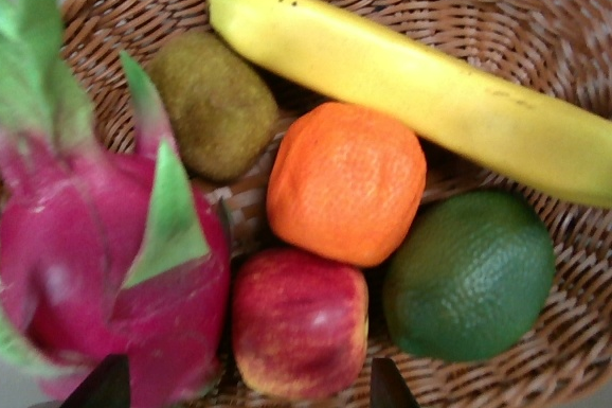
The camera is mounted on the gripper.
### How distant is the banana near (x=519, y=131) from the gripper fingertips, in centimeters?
Approx. 14.6 centimeters

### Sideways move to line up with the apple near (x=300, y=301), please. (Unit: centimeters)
Right by 2.0 centimeters

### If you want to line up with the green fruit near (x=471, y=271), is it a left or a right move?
Right

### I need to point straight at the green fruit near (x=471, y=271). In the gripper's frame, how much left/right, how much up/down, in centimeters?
Right by 9.0 centimeters, up by 4.3 centimeters

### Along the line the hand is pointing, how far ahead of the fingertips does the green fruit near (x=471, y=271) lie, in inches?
Approx. 0.3 inches

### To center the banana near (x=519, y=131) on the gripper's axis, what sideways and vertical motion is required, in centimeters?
Right by 10.7 centimeters, up by 9.9 centimeters

